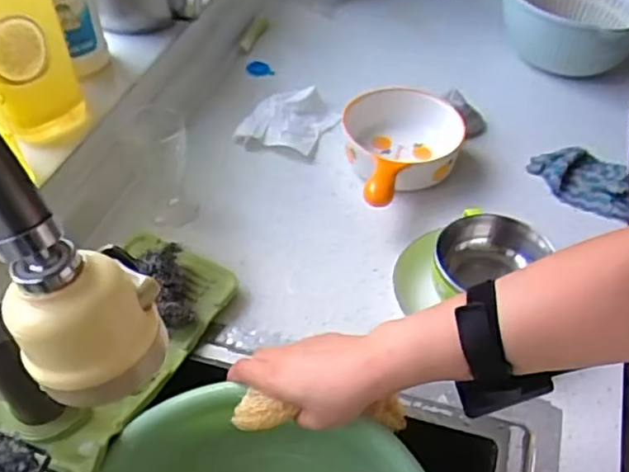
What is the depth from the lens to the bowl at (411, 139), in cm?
77.4
